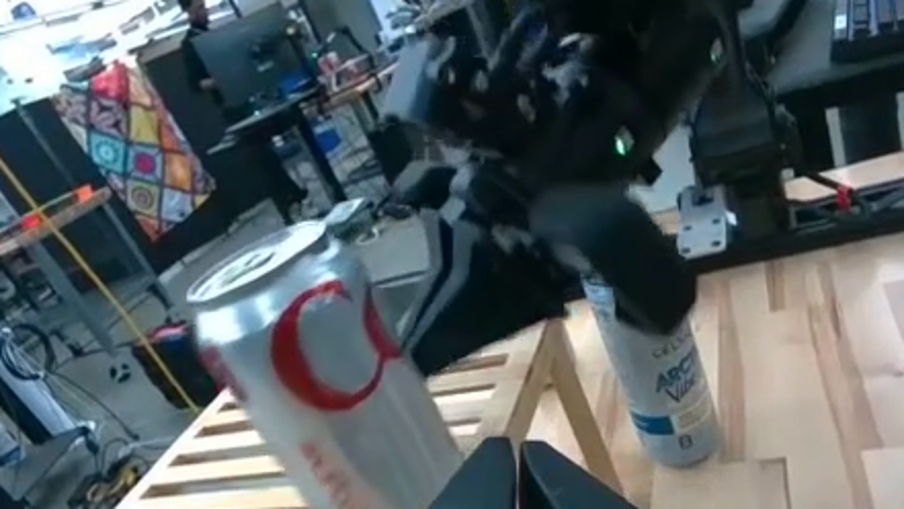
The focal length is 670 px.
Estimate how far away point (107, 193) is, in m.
4.012
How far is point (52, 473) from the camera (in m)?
3.185
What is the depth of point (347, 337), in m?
0.209
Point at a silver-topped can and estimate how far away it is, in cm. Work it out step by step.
Position in the image: (306, 358)
Opposite edges: (261, 437), (393, 340)
Span in the image = √((393 - 261)² + (437 - 340)²) = 164 px
Real span ≈ 5.5 cm
Depth = focal length × real span / span in the image = 670 × 5.5 / 164 = 22.5 cm
